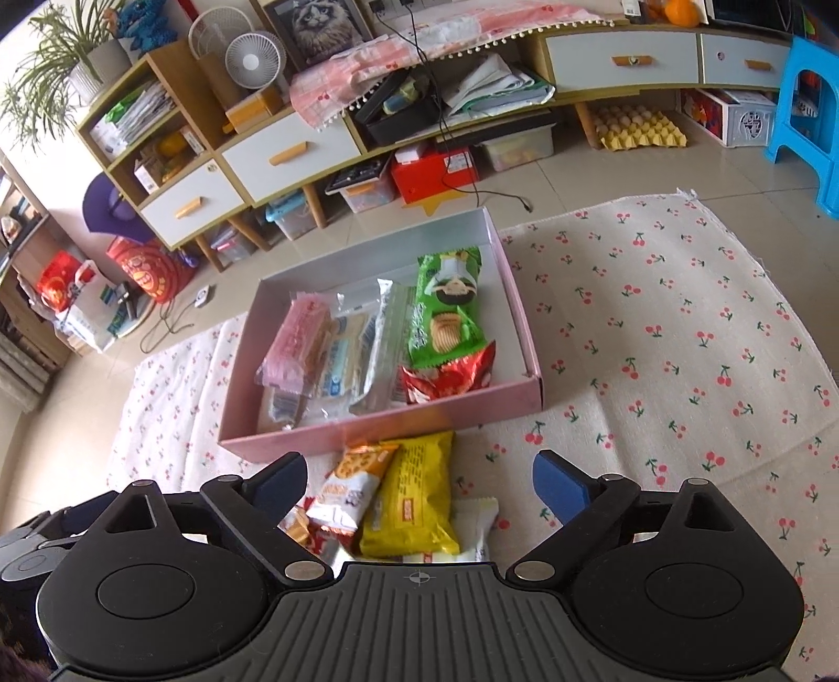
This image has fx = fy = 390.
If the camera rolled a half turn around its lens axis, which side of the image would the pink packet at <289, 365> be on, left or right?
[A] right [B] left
A
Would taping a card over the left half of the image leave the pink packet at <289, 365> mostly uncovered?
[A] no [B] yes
A
